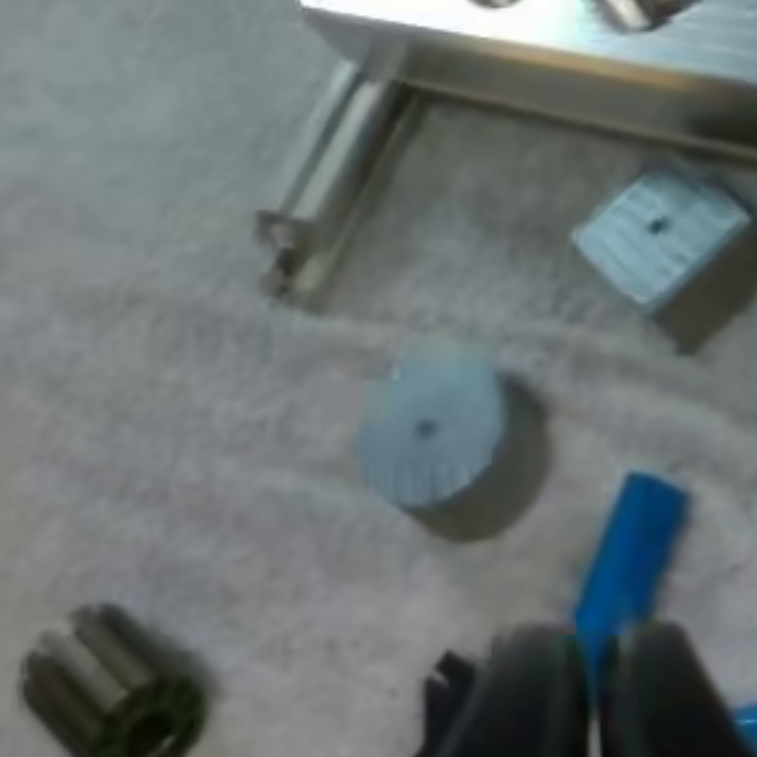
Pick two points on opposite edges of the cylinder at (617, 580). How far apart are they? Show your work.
Actual size ≈ 1.9 cm
Edges: (587, 569), (654, 595)
Size in the image = √((654 − 587)² + (595 − 569)²) = 72 px
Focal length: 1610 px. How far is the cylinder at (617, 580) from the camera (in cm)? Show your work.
Distance from the camera = focal length × actual size ÷ size in the image = 1610 × 1.9 ÷ 72 = 42.5 cm
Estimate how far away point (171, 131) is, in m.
0.62
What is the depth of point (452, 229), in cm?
52.9
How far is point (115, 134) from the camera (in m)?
0.63
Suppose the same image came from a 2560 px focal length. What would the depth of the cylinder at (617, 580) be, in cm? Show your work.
Distance from the camera = focal length × actual size ÷ size in the image = 2560 × 1.9 ÷ 72 = 67.6 cm
